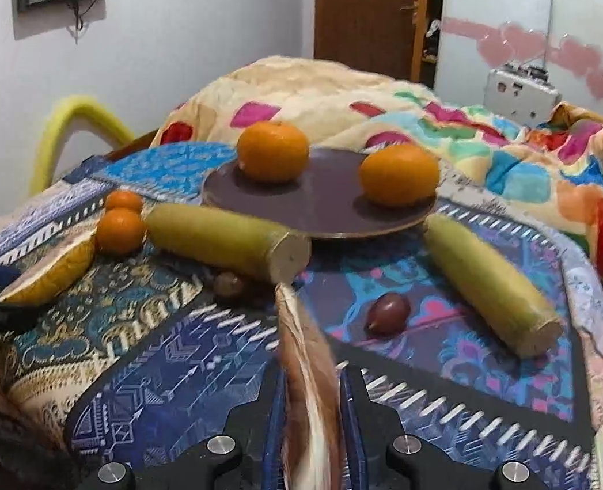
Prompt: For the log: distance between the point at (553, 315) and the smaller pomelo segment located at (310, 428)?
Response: 14.0cm

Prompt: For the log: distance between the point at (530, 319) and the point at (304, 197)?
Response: 20.6cm

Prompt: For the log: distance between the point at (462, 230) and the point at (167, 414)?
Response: 19.8cm

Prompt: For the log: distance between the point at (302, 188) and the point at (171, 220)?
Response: 13.4cm

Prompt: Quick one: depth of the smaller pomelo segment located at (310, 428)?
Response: 8.7cm

